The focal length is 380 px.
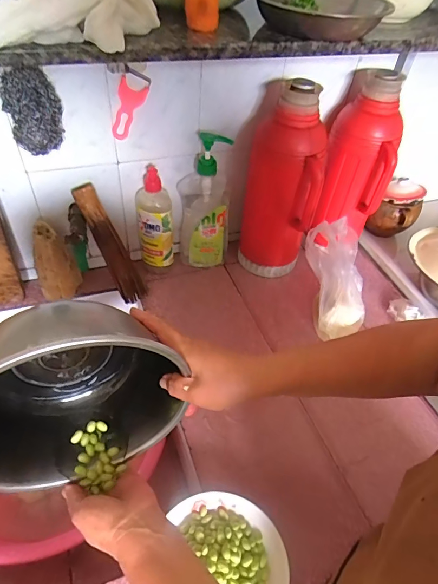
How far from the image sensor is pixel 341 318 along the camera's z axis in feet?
2.411

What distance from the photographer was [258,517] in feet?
1.571

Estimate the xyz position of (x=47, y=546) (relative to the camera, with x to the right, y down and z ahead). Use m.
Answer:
(-0.237, 0.355, 0.488)

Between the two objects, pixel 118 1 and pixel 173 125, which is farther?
pixel 173 125

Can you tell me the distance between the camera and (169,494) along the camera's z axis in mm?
651

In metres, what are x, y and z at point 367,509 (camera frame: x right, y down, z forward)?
(0.211, 0.312, 0.513)

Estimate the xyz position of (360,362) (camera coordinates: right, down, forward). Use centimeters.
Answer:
(14.2, 7.4, 37.6)

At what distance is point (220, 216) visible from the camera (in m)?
0.757

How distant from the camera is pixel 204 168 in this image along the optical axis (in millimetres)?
708

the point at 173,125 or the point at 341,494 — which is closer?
the point at 341,494

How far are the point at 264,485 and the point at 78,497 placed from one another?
0.263 metres

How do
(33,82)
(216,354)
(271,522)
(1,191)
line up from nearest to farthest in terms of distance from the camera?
(216,354), (271,522), (33,82), (1,191)

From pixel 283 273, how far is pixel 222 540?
0.543 metres

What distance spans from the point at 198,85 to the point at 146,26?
0.261 metres

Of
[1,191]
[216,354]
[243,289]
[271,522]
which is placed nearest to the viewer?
[216,354]

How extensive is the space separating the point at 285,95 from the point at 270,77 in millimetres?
68

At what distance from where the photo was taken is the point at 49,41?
386 mm

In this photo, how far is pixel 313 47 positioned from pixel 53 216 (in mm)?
504

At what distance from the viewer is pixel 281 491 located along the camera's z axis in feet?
1.720

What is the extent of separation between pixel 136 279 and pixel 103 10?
44.7 centimetres

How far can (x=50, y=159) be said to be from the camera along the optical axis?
0.637 m

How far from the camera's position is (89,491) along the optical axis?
1.347ft

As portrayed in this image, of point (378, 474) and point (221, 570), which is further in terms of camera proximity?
point (378, 474)
